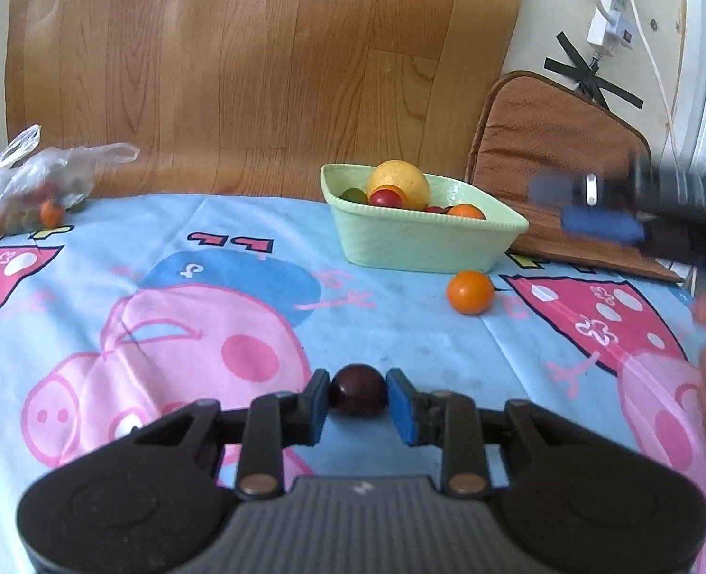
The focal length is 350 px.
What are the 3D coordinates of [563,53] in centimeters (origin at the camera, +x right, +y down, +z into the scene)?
(30.6, -34.8, 36.7)

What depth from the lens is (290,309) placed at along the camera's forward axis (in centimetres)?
22.0

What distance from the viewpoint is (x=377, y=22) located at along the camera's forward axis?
13.06 inches

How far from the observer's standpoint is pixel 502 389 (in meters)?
0.179

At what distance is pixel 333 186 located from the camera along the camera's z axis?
359 mm

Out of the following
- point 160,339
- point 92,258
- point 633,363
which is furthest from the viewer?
point 92,258

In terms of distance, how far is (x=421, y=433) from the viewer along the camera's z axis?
0.101 meters

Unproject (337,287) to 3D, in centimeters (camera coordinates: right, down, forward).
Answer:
(-1.1, 0.0, 24.7)

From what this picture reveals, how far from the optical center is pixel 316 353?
0.188 metres

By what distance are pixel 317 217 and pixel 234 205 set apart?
95mm

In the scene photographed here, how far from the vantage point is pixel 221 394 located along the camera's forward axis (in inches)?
6.07

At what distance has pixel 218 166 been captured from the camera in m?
0.425

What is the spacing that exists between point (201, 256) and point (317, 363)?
14.4 cm

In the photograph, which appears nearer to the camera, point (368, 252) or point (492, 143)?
point (368, 252)

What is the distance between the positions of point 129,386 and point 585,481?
17.8 cm

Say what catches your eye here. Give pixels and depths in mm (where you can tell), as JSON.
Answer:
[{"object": "plastic bag", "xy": [32, 179]}, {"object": "loose orange", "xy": [469, 291], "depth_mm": 227}, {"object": "dark plum", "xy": [358, 390], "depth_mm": 142}, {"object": "cartoon cloth", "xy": [117, 264], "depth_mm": 234}]

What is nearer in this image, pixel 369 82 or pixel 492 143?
pixel 369 82

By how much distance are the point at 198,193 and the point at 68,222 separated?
17.3cm
